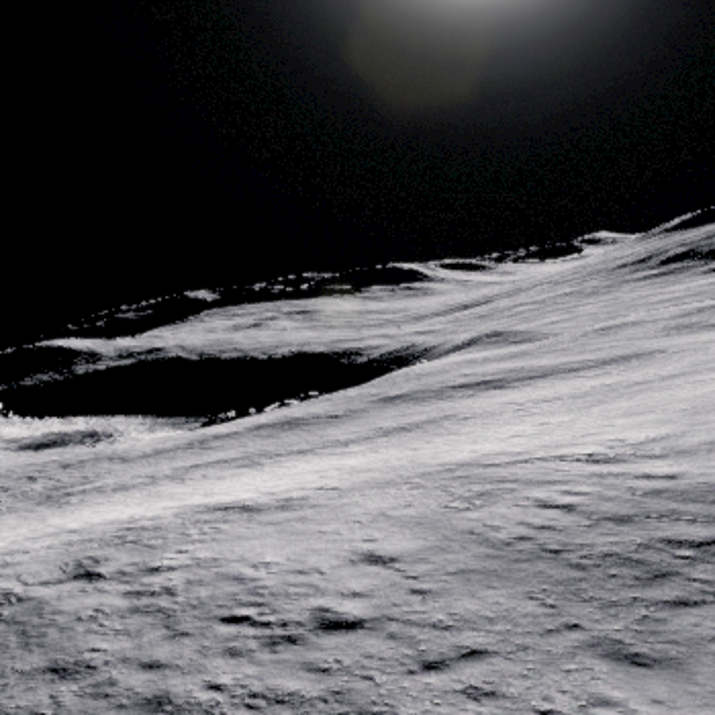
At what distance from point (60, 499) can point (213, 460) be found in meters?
10.4

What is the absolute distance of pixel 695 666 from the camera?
9139 mm

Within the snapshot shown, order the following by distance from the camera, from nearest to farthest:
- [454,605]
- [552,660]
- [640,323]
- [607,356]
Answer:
[552,660], [454,605], [607,356], [640,323]

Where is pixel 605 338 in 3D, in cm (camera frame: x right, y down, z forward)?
(2635, -153, 7339)

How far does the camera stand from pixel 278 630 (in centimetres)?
1187

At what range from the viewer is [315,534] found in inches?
682

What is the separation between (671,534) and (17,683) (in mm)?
13093

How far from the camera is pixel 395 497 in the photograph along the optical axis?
20.0m

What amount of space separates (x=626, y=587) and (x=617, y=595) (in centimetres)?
34

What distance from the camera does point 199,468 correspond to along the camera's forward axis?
42.0m

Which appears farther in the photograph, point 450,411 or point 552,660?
point 450,411

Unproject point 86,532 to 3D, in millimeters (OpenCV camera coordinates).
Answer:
(-10259, 6684, 23382)

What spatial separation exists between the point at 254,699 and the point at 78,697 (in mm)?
3274

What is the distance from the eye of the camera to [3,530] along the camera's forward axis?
30.5 meters

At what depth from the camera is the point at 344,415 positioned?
55.6m

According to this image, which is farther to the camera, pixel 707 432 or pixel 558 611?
pixel 707 432

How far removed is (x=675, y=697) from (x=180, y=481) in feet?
107

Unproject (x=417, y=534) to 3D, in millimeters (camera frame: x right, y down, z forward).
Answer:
(1432, 4444, 15943)

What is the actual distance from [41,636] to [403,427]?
31.7 meters

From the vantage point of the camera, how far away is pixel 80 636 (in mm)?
12721

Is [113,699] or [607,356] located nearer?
[113,699]

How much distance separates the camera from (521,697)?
29.4 feet

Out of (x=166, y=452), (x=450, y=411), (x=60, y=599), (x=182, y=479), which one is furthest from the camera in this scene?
(x=166, y=452)
